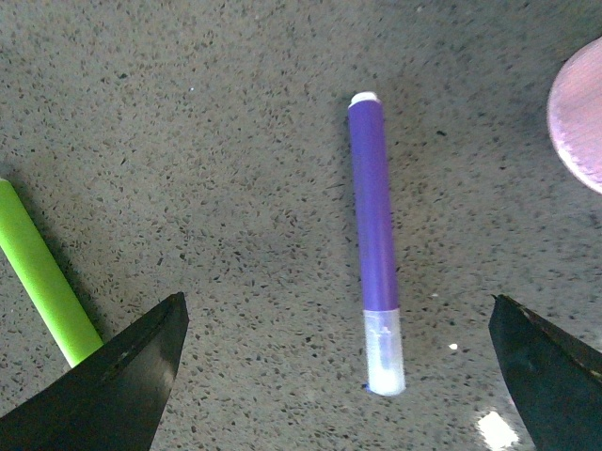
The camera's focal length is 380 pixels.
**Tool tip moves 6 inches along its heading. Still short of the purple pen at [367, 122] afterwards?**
No.

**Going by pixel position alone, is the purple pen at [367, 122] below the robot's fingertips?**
No.

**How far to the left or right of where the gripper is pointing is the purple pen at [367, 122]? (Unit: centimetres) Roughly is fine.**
I'd say 2 centimetres right.

